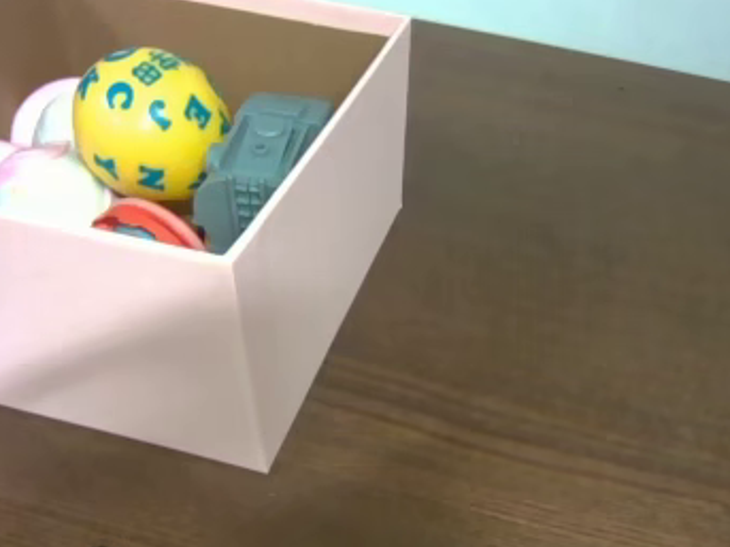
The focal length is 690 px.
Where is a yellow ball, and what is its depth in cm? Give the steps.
Location: (152, 113)
Edges: (113, 189), (178, 57)
Size in pixels = √((178 - 113)² + (189 - 57)²) = 147 px
Real size ≈ 6.3 cm
Depth = focal length × real size / size in pixels = 690 × 6.3 / 147 = 29.6 cm
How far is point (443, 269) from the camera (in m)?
0.36
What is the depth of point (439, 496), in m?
0.26
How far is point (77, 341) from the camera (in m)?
0.22
